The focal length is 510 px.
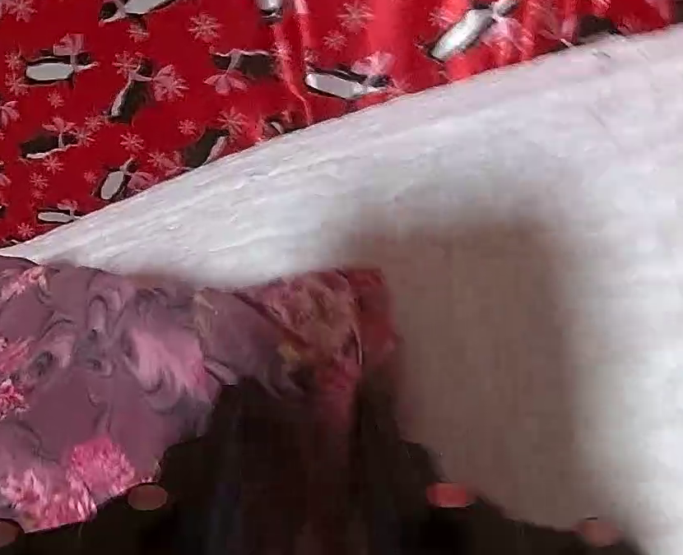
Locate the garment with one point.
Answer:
(68, 398)

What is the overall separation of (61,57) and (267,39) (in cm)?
12.8

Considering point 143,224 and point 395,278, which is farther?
point 143,224

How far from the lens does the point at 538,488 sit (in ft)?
0.38

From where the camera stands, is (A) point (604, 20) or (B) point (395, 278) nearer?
(B) point (395, 278)

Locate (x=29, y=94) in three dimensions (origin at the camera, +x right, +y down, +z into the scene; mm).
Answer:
(-202, -120, 271)

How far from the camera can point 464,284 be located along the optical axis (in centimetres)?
15.7

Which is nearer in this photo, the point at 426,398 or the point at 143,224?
the point at 426,398

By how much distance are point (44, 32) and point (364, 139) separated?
199 millimetres

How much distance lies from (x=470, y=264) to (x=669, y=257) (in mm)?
65

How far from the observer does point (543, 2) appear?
225mm

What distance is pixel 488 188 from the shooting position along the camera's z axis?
0.568 feet

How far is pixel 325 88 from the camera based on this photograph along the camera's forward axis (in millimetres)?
280

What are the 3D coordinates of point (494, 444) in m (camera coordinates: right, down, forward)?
(0.041, 0.044, 0.127)

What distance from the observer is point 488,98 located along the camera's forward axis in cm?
20.3

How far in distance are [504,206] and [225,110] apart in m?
0.19

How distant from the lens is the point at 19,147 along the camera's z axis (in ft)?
1.01

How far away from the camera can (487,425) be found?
131 millimetres
